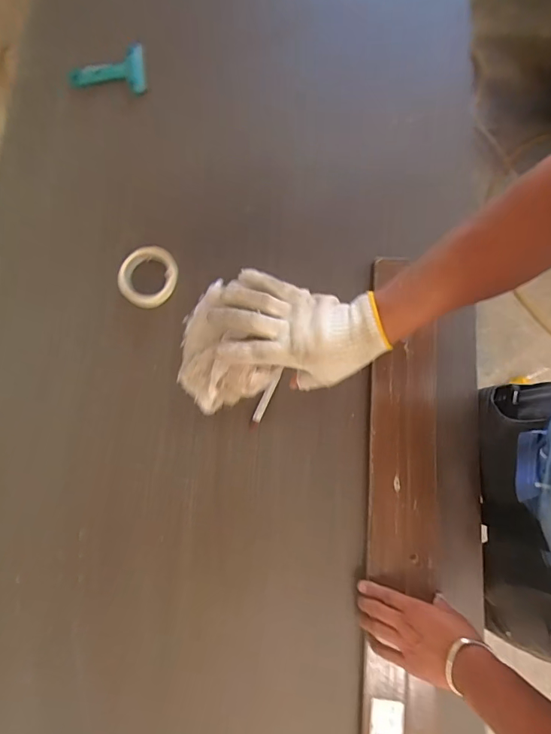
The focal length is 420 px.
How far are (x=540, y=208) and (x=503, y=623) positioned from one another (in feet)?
1.866

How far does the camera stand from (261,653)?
62.9 centimetres

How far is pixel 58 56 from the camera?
846mm

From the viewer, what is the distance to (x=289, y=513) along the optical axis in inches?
27.75

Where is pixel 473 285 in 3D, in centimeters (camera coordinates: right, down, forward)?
(19.5, -8.0, 41.1)

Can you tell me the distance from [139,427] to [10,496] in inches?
8.36

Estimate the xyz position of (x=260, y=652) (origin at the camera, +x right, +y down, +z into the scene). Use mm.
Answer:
(-22, 432, 629)

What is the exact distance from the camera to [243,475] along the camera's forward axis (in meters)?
0.715

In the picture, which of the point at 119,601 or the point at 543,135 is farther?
the point at 543,135

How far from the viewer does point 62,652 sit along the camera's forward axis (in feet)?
1.975

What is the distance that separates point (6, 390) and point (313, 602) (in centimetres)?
58.9

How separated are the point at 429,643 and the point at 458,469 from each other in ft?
0.863

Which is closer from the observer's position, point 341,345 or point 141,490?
point 341,345

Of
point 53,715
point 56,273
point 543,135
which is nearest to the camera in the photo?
point 53,715

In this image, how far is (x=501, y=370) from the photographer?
1.267 m

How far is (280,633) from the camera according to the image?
2.086 ft

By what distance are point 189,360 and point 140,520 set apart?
1.008 feet

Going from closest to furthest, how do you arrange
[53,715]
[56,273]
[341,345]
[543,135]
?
1. [341,345]
2. [53,715]
3. [56,273]
4. [543,135]

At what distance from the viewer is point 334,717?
62.2cm

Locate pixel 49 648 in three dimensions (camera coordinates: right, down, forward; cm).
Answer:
(-32.3, 40.5, 60.4)

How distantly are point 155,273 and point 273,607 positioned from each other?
58.0 cm

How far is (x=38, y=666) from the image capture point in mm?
598

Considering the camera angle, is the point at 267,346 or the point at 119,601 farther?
the point at 119,601
